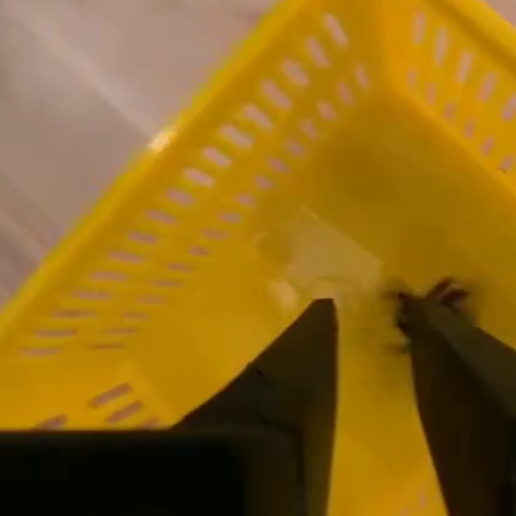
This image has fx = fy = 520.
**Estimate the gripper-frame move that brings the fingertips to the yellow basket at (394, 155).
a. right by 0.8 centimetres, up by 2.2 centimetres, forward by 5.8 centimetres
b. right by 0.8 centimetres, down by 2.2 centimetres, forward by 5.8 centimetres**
a

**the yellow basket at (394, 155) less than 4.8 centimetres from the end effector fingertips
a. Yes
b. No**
b

